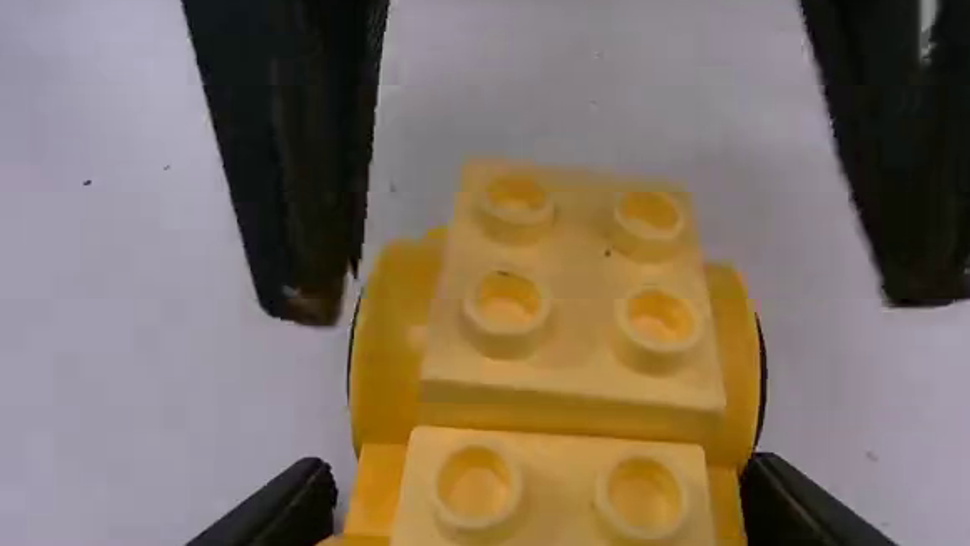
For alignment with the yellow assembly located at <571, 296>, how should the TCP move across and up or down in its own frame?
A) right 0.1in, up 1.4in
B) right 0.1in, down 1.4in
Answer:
A
